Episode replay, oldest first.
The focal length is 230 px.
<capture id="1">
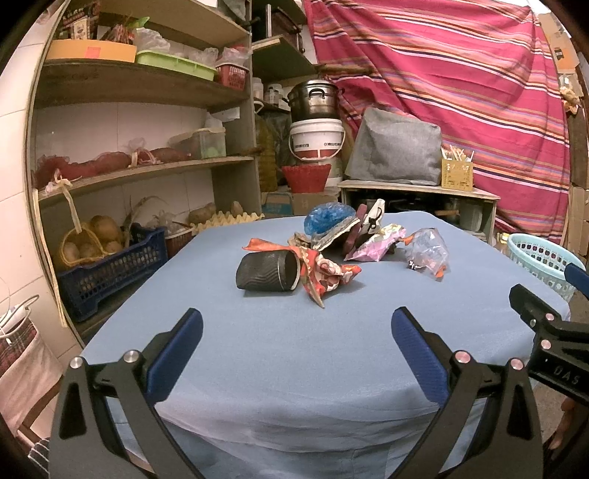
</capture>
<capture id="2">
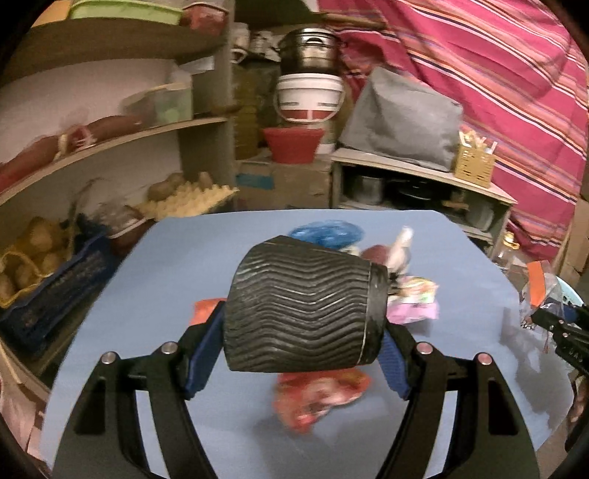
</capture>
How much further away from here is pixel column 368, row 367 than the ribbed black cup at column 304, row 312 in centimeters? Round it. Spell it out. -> Ten centimetres
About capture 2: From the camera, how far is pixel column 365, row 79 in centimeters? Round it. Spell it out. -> Ninety centimetres
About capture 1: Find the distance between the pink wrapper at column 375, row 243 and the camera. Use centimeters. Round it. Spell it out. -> Thirty-eight centimetres
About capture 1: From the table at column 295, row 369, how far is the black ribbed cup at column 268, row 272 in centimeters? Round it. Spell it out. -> Fourteen centimetres
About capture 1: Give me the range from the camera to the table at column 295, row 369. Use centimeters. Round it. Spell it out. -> Eighteen centimetres
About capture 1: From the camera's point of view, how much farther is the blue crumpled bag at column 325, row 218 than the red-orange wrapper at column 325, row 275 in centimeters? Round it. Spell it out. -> Seventeen centimetres
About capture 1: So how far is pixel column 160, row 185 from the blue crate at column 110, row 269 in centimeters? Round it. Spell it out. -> Forty-eight centimetres
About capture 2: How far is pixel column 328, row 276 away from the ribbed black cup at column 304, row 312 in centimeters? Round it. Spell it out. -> Two centimetres
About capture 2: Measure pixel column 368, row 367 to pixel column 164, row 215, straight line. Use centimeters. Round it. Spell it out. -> Sixty-five centimetres
